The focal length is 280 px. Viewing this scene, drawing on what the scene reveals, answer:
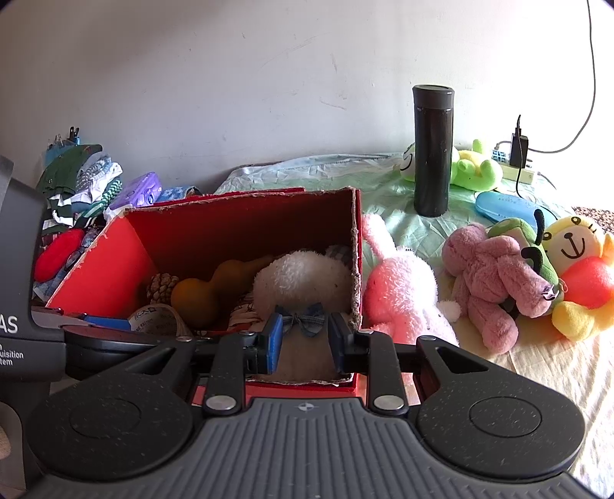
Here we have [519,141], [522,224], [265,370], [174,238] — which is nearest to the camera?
[265,370]

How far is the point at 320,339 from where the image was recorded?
18.6 centimetres

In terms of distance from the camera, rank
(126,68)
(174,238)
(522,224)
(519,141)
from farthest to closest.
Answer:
(126,68) → (519,141) → (174,238) → (522,224)

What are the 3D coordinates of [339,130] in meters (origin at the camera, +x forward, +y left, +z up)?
(0.612, -0.074, 0.271)

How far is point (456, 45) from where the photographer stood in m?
0.428

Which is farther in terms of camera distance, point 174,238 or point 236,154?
point 236,154

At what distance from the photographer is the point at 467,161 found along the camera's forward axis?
1.371 feet

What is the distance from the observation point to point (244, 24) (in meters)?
0.471

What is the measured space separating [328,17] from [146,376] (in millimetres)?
644

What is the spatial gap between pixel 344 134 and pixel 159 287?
0.508m

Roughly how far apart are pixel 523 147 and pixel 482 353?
17.24 inches

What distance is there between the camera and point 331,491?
3.3 centimetres

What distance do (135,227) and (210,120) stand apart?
42.8 centimetres

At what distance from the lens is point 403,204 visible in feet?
1.503

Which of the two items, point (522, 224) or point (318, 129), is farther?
point (318, 129)

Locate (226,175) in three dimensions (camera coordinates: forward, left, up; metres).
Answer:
(0.731, 0.217, 0.198)

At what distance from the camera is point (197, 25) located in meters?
0.472

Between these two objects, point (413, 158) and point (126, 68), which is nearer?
point (413, 158)

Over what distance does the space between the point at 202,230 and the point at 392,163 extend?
423 millimetres

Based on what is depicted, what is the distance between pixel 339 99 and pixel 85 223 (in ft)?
2.251

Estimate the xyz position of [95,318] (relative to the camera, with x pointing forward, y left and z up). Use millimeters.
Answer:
(171, 162, -52)

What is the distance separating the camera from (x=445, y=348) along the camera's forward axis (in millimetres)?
80

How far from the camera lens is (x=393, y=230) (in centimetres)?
40.8
